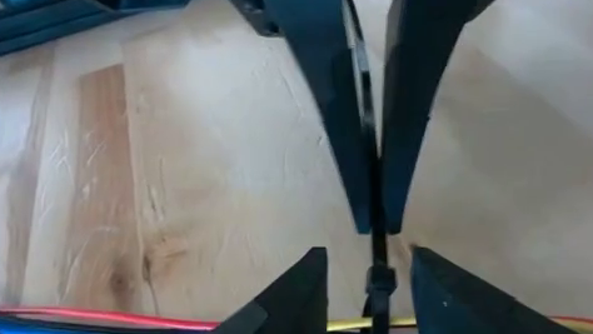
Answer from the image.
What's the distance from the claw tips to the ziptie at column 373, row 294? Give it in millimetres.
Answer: 9 millimetres
